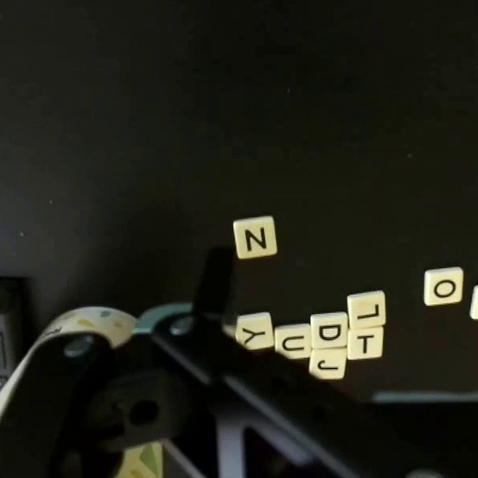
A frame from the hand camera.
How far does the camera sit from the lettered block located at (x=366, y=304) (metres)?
about 0.297 metres
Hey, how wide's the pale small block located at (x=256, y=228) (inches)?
about 0.8 inches
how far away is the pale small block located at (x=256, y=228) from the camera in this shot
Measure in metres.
about 0.276 metres
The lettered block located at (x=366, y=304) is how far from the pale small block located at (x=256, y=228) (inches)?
about 2.8 inches
